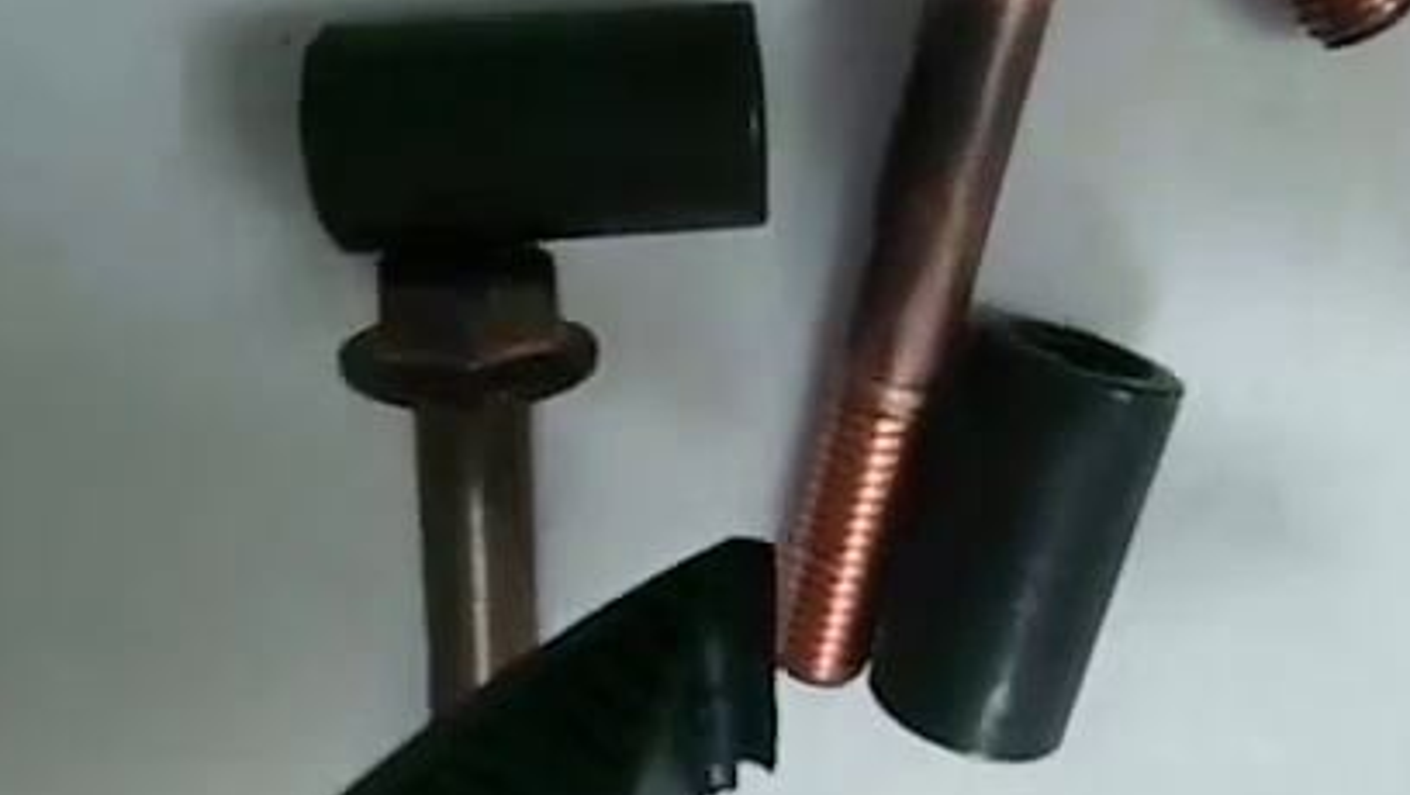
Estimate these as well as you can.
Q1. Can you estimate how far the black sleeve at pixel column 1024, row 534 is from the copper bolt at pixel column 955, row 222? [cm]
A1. My estimate is 2.6 centimeters.

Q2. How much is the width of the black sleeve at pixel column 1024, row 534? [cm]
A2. Maybe 1.8 centimeters.

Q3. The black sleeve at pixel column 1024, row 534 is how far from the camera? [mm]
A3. The camera is 128 millimeters from the black sleeve at pixel column 1024, row 534.

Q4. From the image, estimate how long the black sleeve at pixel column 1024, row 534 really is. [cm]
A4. Looks like 3.7 centimeters.

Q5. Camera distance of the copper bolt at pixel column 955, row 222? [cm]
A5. Roughly 12.5 centimeters from the viewpoint.

